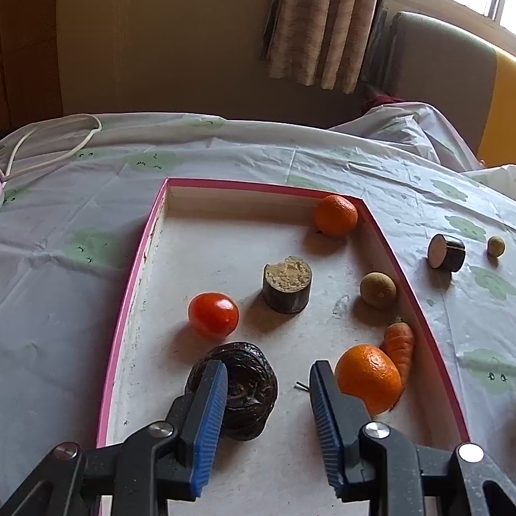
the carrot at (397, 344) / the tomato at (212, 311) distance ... 4.7 inches.
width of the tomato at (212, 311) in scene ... 1.2 inches.
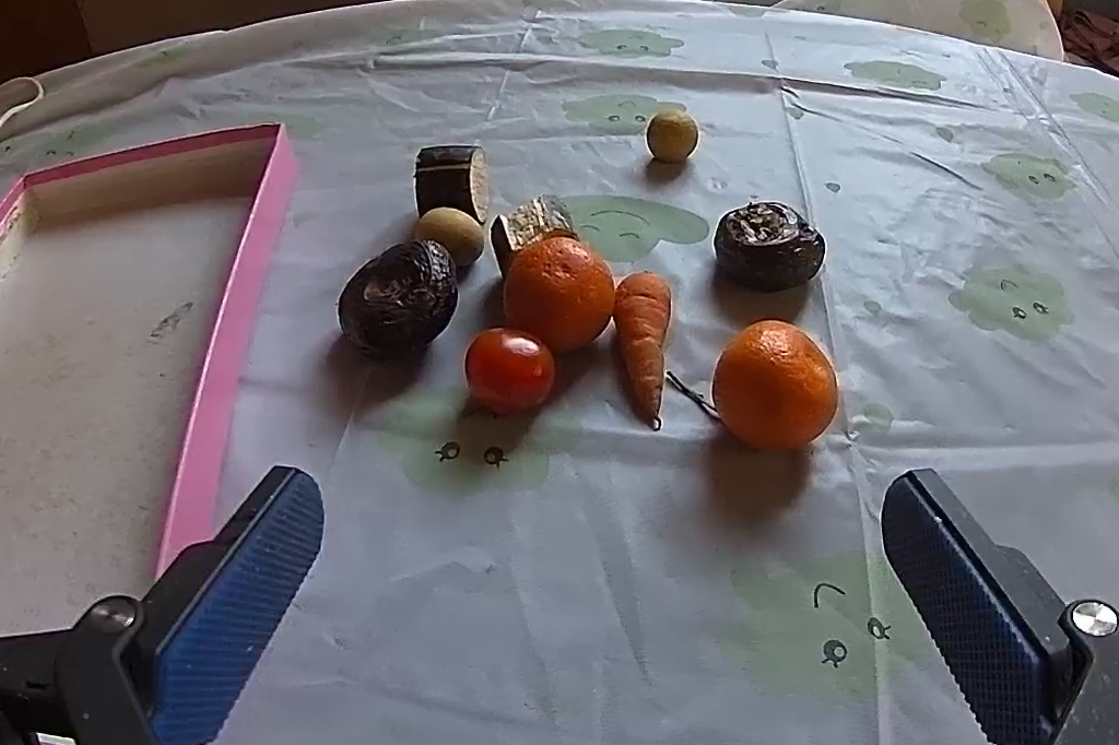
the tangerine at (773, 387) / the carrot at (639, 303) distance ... 2.4 inches.
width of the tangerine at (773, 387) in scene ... 1.5 inches.
